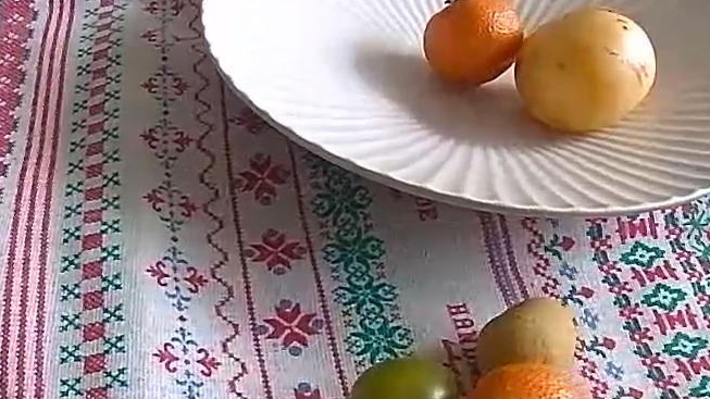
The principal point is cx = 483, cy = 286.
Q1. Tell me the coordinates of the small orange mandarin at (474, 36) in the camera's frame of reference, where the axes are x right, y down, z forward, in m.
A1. 0.008, -0.090, 0.281

